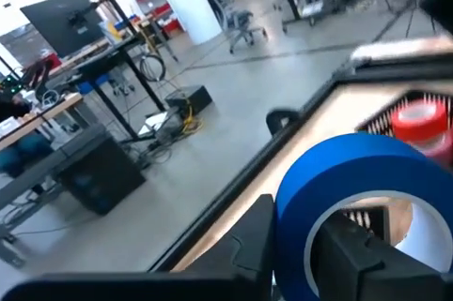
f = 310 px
how far in front of the tool tip is the red tape roll seen at (420, 120), along the approach
I need it in m. No need to be exact. Return JSON.
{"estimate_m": 0.25}

how much left or right till im lined up with the red tape roll seen at (420, 120)
I need it in m. No need to be exact. Return JSON. Count right as positive.
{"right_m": 0.17}

Give me the fingertip distance to the blue tape. I need it in m. No need to be exact. Return JSON.
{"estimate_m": 0.04}

